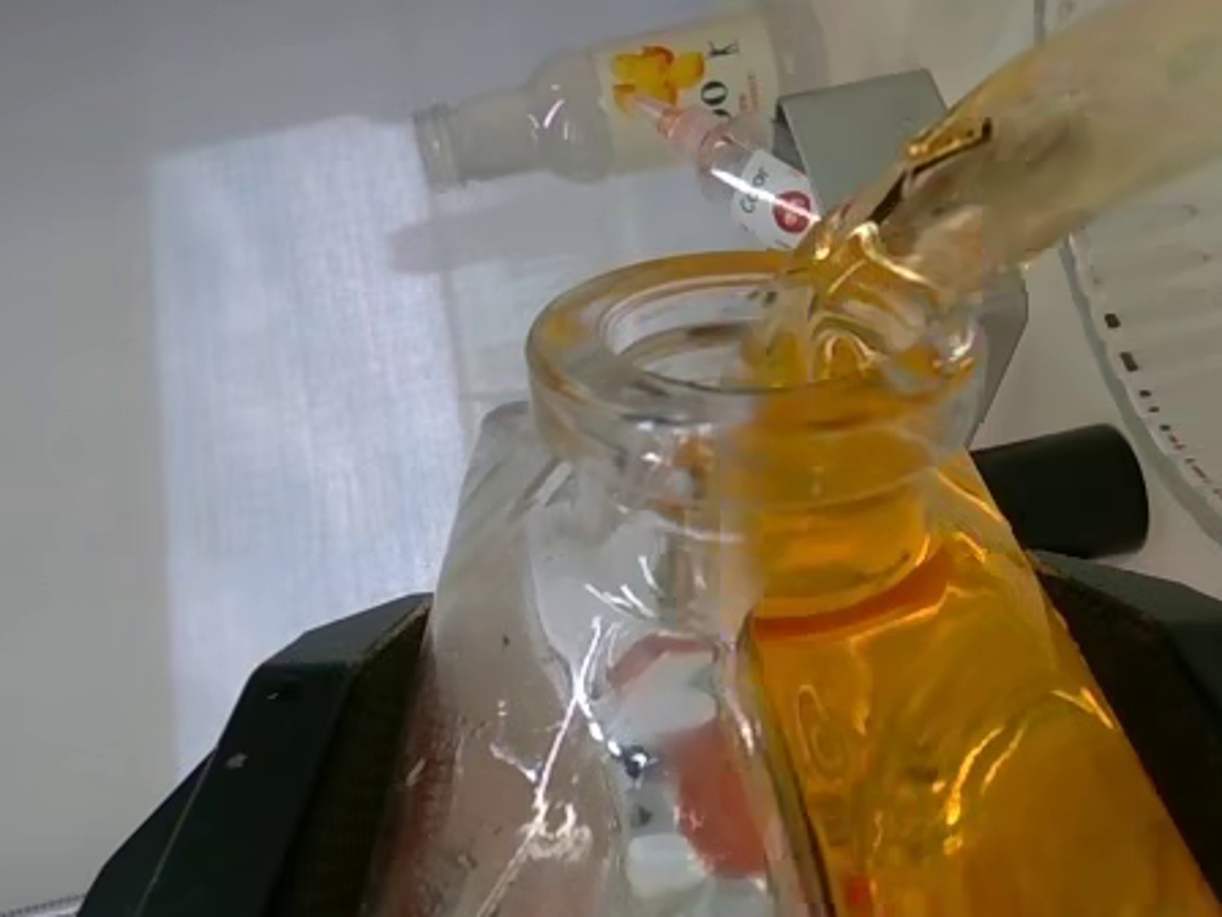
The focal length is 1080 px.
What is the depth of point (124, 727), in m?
0.58
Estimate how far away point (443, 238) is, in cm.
69.9
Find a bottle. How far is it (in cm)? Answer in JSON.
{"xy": [574, 126], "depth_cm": 50.6}
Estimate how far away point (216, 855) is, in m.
0.06
